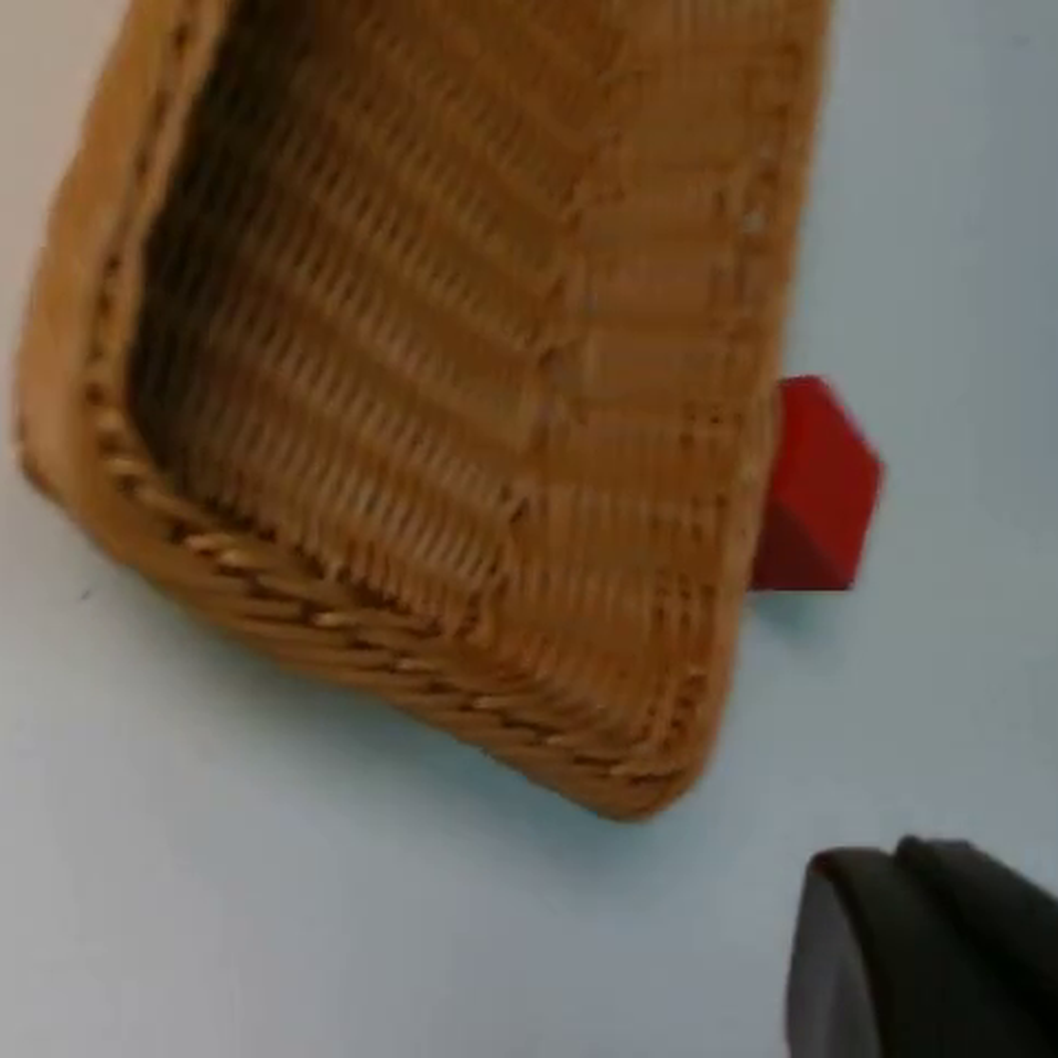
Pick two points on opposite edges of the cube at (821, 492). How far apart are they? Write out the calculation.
Actual size ≈ 6.2 cm
Edges: (808, 588), (836, 394)
Size in the image = √((836 − 808)² + (588 − 394)²) = 196 px
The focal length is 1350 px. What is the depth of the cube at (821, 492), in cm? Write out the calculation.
Distance from the camera = focal length × actual size / size in the image = 1350 × 6.2 / 196 = 42.7 cm
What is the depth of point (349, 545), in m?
0.331
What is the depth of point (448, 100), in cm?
37.1
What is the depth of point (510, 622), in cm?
35.8
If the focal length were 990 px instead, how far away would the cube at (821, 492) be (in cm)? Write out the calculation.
Distance from the camera = focal length × actual size / size in the image = 990 × 6.2 / 196 = 31.3 cm
